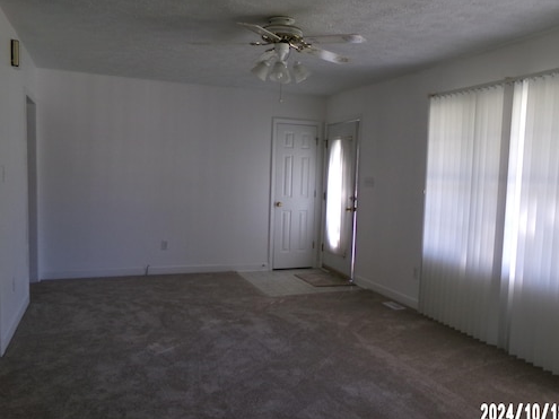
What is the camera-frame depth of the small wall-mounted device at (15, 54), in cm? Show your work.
Edges: (15, 39), (15, 67)
Physical size parallel to the image plane ≈ 22.9 cm
Size in pixels = 67 - 39 = 28 px
Focal length ≈ 480 px
Distance from the camera = focal length · physical size / size in pixels = 480 · 22.9 / 28 = 392.6 cm
